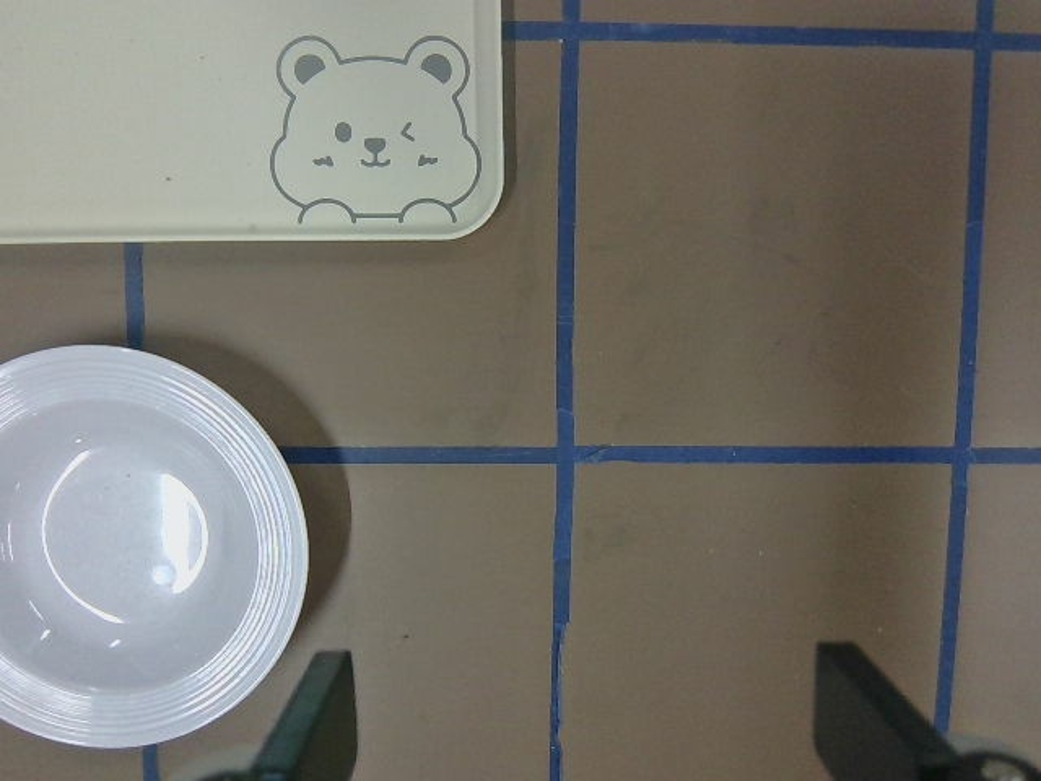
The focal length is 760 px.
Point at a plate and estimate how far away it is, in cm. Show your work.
Position in the image: (132, 545)
Endpoints: (154, 355), (154, 744)
Apparent size = 744 - 355 = 389 px
True size ≈ 21.8 cm
Distance = focal length * true size / apparent size = 760 * 21.8 / 389 = 42.6 cm
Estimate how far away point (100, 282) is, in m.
0.42
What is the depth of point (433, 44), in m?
0.42
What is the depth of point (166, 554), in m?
0.43
